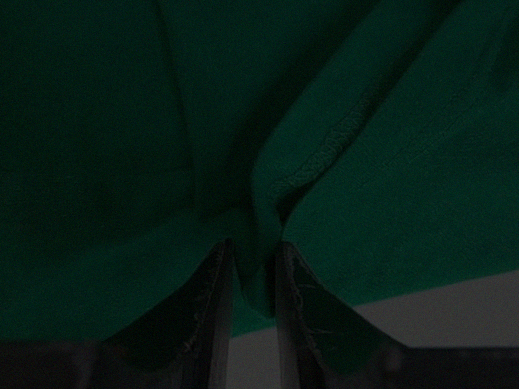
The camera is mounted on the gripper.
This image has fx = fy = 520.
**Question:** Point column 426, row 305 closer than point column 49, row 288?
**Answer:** No

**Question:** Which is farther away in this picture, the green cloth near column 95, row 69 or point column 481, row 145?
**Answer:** Point column 481, row 145

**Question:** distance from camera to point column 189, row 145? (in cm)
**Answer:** 15.6 centimeters

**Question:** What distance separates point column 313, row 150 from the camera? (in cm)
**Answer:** 15.7 centimeters

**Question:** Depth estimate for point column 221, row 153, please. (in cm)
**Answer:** 15.6 centimeters

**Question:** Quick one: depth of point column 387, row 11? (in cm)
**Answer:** 15.6 centimeters

